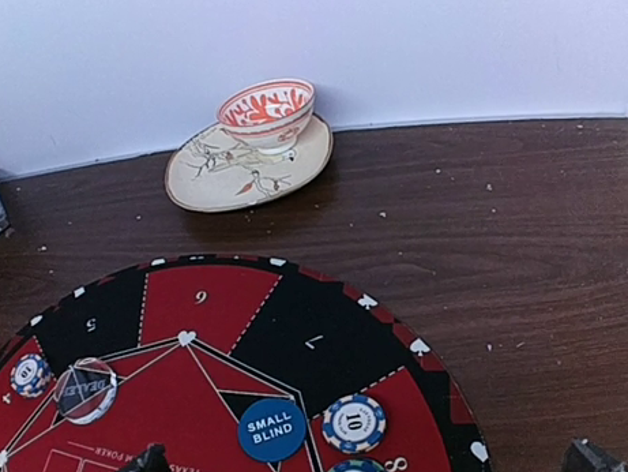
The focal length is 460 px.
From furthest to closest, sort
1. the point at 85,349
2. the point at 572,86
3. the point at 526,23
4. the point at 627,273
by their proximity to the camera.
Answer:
the point at 572,86 > the point at 526,23 > the point at 85,349 > the point at 627,273

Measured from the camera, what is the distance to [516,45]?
0.48 meters

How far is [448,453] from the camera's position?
262 millimetres

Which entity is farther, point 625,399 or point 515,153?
point 515,153

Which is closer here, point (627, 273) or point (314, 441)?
point (314, 441)

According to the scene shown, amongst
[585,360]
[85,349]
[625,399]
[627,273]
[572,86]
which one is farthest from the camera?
[572,86]

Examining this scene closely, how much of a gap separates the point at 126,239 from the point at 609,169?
53.8cm

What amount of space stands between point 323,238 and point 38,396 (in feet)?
1.00

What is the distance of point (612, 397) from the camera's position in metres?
0.26

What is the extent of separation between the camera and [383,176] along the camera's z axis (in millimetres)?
484

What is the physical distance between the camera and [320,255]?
1.361ft

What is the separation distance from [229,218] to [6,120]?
0.47m

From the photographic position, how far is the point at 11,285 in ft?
1.55

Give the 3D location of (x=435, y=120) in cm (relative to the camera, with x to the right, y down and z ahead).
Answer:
(14.9, -14.4, 54.9)

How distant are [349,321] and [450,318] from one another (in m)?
0.08

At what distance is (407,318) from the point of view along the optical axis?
348mm

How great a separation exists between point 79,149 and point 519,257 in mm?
634

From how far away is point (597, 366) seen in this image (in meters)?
0.28

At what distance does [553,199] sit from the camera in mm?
409

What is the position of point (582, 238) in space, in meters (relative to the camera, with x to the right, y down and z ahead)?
(0.240, 0.002, 0.367)

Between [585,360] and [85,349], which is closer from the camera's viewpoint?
[585,360]

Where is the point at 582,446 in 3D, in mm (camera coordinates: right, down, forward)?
(57, 46, 81)

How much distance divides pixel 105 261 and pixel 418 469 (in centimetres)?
37.8
